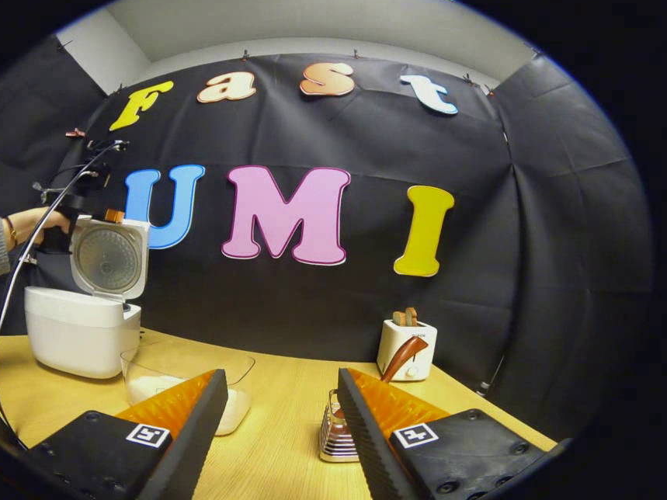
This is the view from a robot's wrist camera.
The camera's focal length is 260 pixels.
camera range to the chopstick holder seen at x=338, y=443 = 21 centimeters
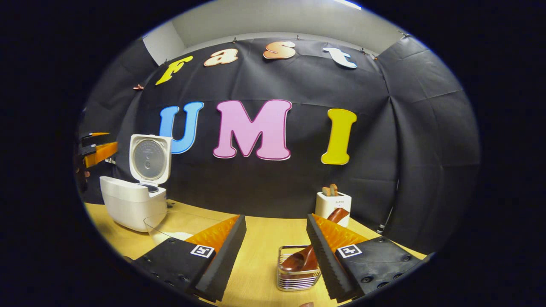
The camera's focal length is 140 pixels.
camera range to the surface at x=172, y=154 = 58 centimeters
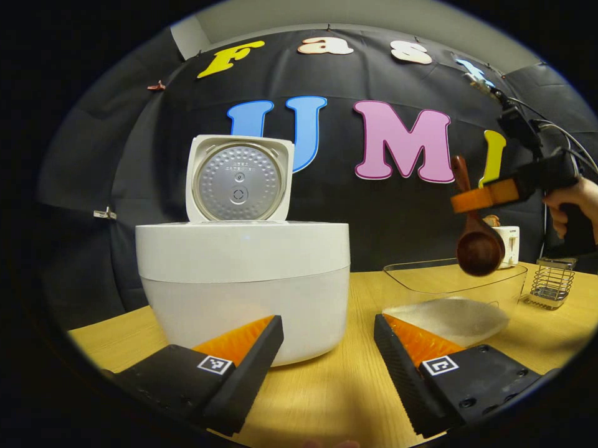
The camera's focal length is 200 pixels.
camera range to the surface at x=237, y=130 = 55 centimeters
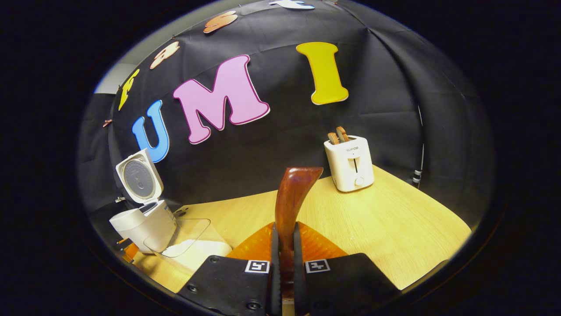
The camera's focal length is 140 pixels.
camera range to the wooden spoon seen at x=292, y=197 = 10 centimeters
